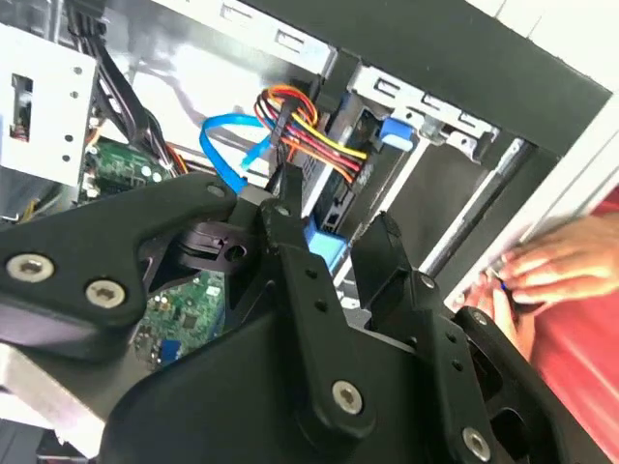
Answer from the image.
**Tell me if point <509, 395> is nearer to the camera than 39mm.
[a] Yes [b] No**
[b]

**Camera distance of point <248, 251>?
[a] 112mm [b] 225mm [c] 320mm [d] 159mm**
[a]

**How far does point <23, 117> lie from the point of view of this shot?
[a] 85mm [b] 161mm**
[b]

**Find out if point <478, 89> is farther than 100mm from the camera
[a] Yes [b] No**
[a]

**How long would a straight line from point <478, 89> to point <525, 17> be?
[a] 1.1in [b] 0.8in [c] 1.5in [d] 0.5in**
[c]

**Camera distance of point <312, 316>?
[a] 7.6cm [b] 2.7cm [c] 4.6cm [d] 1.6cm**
[a]

